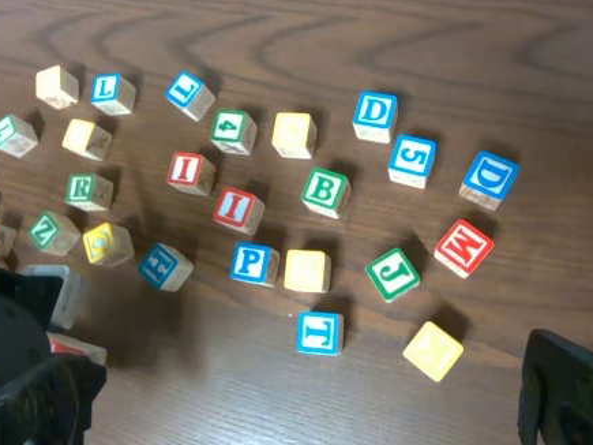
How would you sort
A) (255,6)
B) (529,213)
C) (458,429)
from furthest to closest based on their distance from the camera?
(255,6), (529,213), (458,429)

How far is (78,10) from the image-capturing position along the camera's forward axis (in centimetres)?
51.7

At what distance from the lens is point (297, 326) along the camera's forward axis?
1.205ft

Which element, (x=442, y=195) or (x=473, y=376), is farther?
(x=442, y=195)

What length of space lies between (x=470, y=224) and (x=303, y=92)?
0.20 meters

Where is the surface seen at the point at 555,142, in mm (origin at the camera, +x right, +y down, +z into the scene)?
(202, -62, 349)

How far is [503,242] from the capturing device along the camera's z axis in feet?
1.12

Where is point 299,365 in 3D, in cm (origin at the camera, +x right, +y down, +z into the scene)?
(0.2, 11.6, 36.0)

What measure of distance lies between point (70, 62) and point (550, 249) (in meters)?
0.52

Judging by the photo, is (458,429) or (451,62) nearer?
(458,429)

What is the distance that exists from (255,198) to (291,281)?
7.7 cm

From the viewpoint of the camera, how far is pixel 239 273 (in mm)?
359

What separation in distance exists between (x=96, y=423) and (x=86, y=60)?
1.263 ft

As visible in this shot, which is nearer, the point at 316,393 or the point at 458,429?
the point at 458,429

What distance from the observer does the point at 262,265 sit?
35.6 centimetres

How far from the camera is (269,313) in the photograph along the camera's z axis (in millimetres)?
376

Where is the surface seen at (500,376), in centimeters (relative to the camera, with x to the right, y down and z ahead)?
(14.7, 11.1, 32.2)

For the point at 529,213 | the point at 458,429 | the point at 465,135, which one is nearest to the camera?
the point at 458,429

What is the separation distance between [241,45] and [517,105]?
263 mm

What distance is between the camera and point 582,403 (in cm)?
7.6

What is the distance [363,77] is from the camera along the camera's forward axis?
40.3 cm

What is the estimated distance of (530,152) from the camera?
0.35 m

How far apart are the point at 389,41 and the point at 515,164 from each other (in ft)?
0.55
